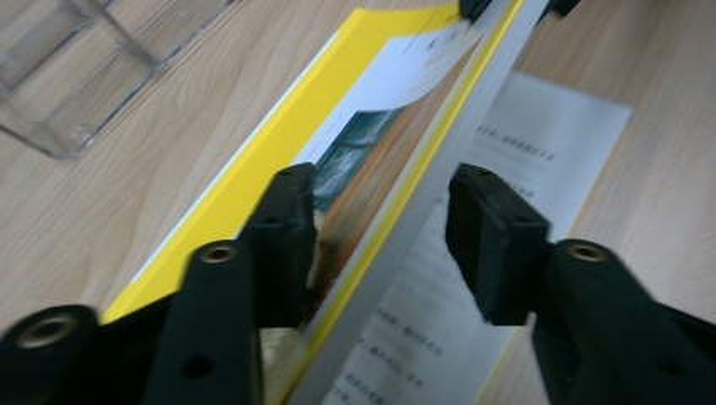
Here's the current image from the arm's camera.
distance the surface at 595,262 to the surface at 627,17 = 18 cm
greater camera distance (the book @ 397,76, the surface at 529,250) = the book @ 397,76
